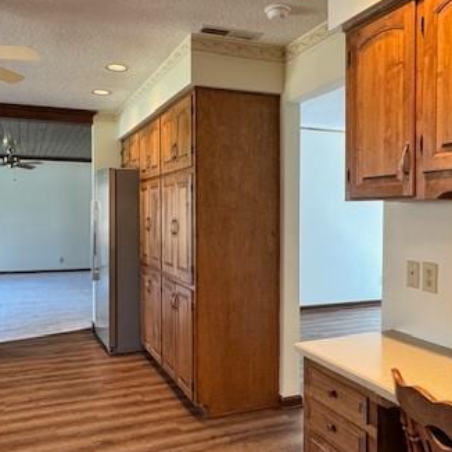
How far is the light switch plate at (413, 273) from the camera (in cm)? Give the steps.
Endpoints: (413, 260), (413, 288)
Physical size ≈ 12.4 cm
Size in the image = 288 - 260 = 28 px
Focal length ≈ 490 px
Depth = focal length × physical size / size in the image = 490 × 12.4 / 28 = 217.0 cm
